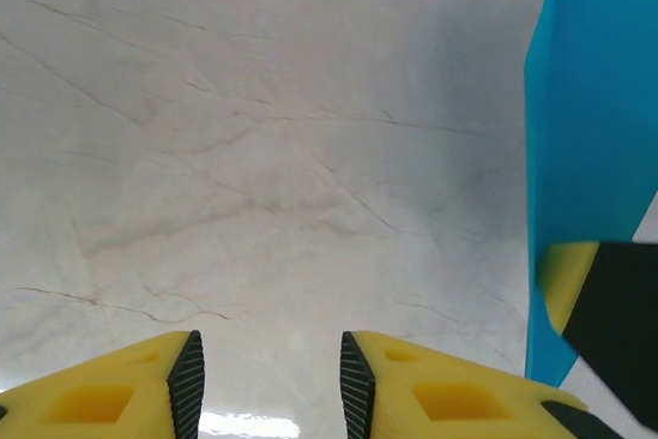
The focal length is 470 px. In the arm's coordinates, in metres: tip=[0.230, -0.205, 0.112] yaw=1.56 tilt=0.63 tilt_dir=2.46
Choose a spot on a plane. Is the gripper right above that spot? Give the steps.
Plane: pixel (592, 128)
Spot straight below the gripper: (168, 276)
Offset right in the picture ≈ 0.154 m
Offset up in the picture ≈ 0.055 m
Picture right, in the arm's axes = (cos(yaw), sin(yaw)) = (cos(1.56), sin(1.56)) = (0.011, 1.000)
Picture up, in the arm's axes = (-sin(yaw), cos(yaw)) = (-1.000, 0.011)
Move = offset right × picture right + offset up × picture up = 0.154 × (0.011, 1.000) + 0.055 × (-1.000, 0.011) = (-0.053, 0.155) m
Target = tip + move = (0.230, -0.205) + (-0.053, 0.155) = (0.177, -0.050) m
Length of the move = √((-0.053)² + 0.155²) = 0.164 m
Lined up (within 0.02 m)? 0.164 ≥ 0.02, so no
